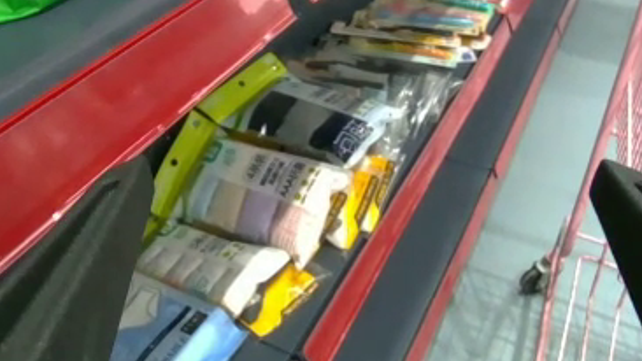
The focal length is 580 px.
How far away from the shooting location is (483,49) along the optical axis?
1.054m

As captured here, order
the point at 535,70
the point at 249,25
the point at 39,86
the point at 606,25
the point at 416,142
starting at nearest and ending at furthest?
the point at 39,86
the point at 249,25
the point at 416,142
the point at 535,70
the point at 606,25

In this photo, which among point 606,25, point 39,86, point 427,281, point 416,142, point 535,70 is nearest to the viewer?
point 39,86

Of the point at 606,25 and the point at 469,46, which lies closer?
the point at 469,46

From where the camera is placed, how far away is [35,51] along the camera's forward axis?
24.0cm

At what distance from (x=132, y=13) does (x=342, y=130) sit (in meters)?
0.485

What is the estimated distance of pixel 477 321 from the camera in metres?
1.191

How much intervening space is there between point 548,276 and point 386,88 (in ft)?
1.940

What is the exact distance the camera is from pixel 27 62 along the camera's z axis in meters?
0.233

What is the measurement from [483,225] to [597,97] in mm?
695

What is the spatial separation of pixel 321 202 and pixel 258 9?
0.390 meters

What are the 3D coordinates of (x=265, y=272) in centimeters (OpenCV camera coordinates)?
(-6.1, 10.3, 64.5)

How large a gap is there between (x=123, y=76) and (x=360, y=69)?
0.731 metres

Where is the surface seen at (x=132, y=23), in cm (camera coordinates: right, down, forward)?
(-8.1, -6.7, 25.4)

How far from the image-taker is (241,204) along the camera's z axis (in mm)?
708

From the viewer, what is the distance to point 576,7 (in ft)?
7.091

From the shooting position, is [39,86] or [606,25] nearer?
[39,86]

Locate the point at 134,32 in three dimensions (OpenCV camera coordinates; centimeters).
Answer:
(-8.0, -6.3, 25.4)

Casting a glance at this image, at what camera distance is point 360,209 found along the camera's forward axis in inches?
28.39

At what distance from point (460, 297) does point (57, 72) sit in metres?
1.122

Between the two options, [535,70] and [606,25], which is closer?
[535,70]

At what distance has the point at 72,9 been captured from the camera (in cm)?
27.0

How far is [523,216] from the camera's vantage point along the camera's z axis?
140.3 cm
